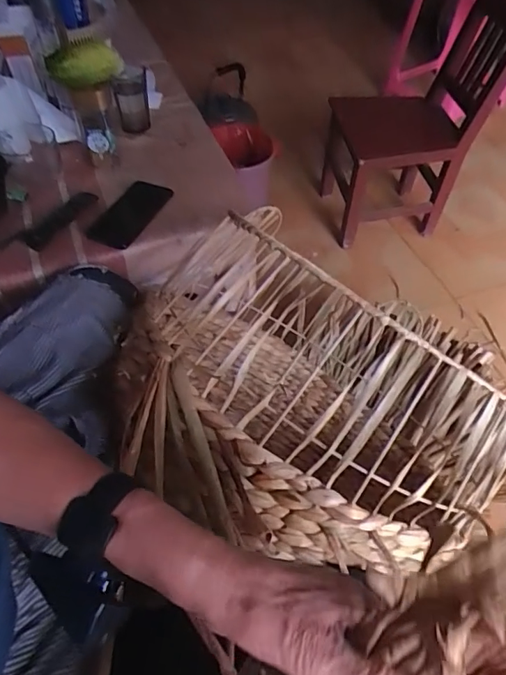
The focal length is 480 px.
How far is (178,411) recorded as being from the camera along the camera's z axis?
1.612 ft

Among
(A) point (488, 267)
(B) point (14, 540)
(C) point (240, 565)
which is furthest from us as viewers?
(A) point (488, 267)

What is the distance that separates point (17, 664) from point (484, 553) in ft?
1.139

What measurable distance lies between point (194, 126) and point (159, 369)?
65.1 cm

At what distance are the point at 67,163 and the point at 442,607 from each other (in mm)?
899

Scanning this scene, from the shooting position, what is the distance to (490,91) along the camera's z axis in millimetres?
1099

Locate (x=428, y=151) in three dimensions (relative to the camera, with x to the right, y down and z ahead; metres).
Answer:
(0.421, -0.446, 1.149)

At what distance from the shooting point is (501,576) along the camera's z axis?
0.755 feet

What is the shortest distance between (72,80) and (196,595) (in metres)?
0.798

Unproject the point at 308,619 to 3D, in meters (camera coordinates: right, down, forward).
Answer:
(0.031, 0.158, 0.269)

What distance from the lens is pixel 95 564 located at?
31.4cm

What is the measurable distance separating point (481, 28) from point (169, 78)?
701mm

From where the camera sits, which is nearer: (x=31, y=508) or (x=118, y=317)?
(x=31, y=508)

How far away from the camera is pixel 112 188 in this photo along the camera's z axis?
0.873 metres

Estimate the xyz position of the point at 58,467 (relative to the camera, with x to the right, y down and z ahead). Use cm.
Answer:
(-12.9, 8.7, 31.9)

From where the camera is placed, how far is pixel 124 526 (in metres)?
0.297

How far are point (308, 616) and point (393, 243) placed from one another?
1.202 metres

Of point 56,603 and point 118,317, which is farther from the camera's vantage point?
point 118,317

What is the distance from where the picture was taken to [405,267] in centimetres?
131.9

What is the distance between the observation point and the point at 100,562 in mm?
315

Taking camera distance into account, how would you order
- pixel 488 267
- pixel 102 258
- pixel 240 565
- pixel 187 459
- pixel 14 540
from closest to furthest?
1. pixel 240 565
2. pixel 14 540
3. pixel 187 459
4. pixel 102 258
5. pixel 488 267

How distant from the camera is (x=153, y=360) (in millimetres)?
523

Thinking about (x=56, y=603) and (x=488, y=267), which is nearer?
(x=56, y=603)
